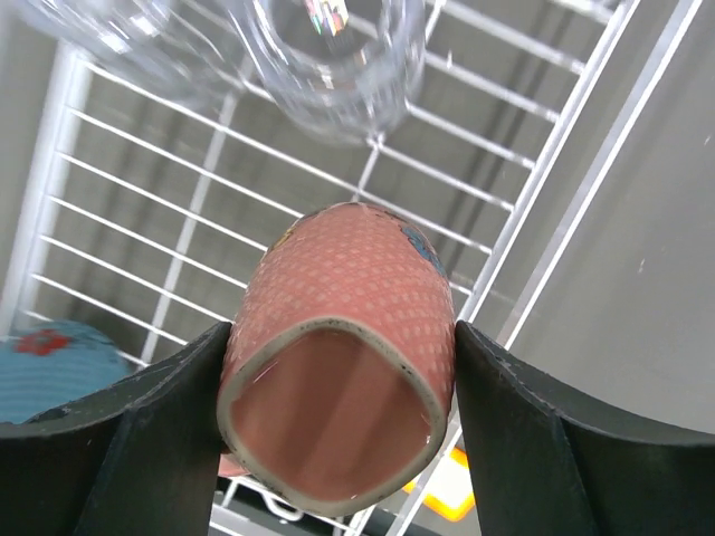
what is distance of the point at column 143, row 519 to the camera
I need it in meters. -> Approximately 0.078m
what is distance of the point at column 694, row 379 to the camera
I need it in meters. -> Approximately 0.298m
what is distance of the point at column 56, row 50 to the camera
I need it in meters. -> Approximately 0.274m
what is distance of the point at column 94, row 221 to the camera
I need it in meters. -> Approximately 0.293m
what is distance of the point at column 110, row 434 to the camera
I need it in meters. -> Approximately 0.067m
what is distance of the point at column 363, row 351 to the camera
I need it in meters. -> Approximately 0.103m
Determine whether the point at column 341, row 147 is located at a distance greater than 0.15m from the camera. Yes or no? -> Yes
